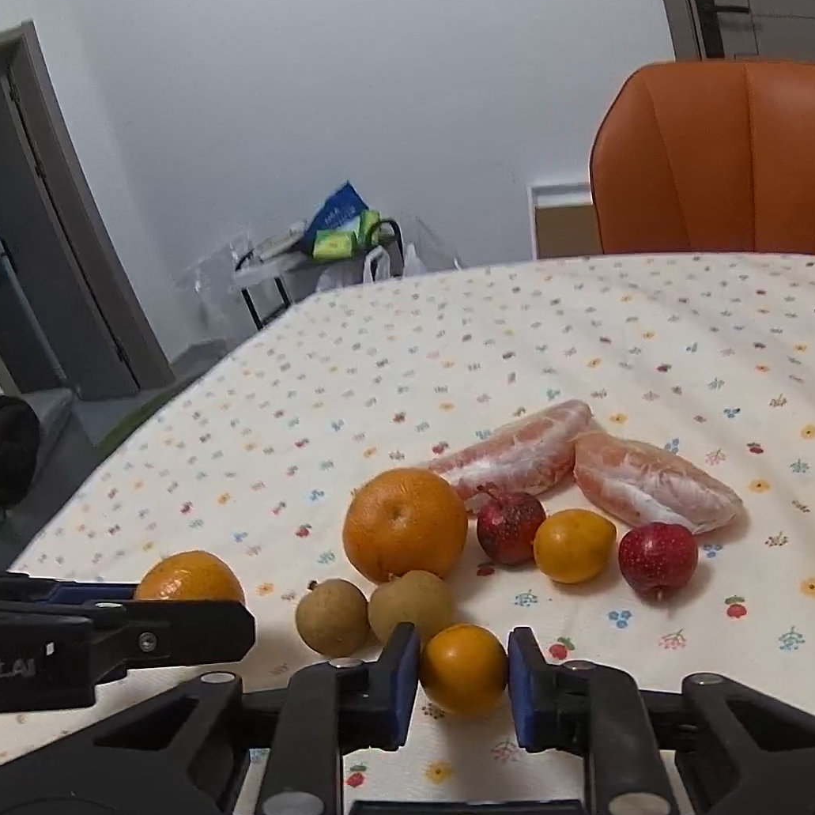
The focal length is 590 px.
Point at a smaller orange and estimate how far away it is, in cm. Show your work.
Location: (462, 665)
Edges: (455, 713), (473, 625)
Span in the image = √((473 - 455)² + (713 - 625)²) = 90 px
Actual span ≈ 2.1 cm
Depth = focal length · actual span / span in the image = 590 · 2.1 / 90 = 13.8 cm
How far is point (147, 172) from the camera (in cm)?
203.0
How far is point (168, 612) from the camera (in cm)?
13.5
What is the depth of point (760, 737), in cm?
7.4
